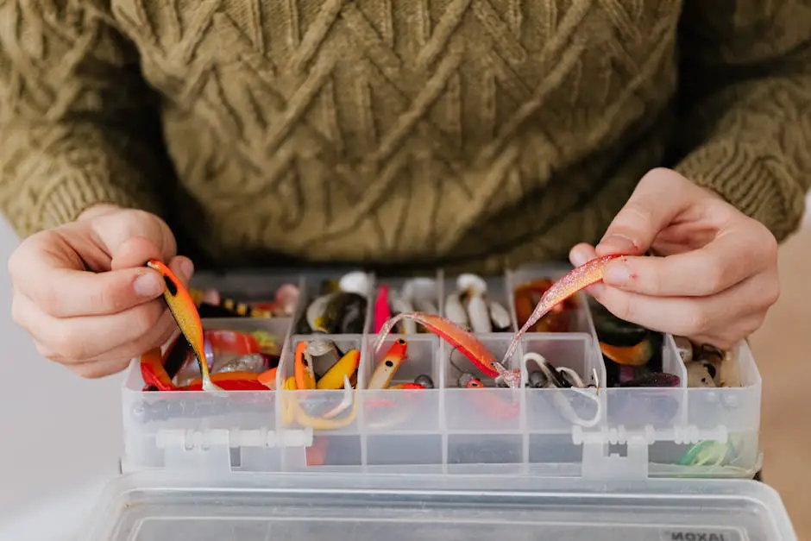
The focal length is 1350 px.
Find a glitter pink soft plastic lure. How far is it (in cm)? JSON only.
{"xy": [562, 293], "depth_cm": 69.7}
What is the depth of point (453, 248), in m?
0.874
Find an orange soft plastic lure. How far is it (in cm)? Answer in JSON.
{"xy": [185, 317], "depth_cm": 71.0}
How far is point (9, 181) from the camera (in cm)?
83.9
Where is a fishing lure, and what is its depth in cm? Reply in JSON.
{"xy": [457, 342], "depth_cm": 71.2}
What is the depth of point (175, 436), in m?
0.684
